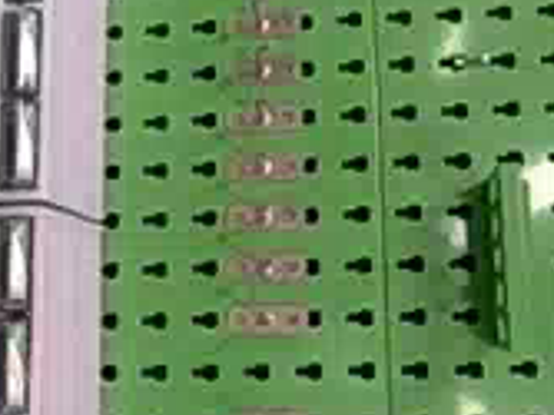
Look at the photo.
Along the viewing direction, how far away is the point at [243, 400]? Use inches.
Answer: 27.1 inches.
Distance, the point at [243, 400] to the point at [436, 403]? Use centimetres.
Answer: 18.1 centimetres.
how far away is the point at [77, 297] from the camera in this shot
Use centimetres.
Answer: 64.4 centimetres.
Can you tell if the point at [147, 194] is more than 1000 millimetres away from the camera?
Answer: No.
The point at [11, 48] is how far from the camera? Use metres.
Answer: 0.591 metres.
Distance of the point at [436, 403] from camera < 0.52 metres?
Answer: No.
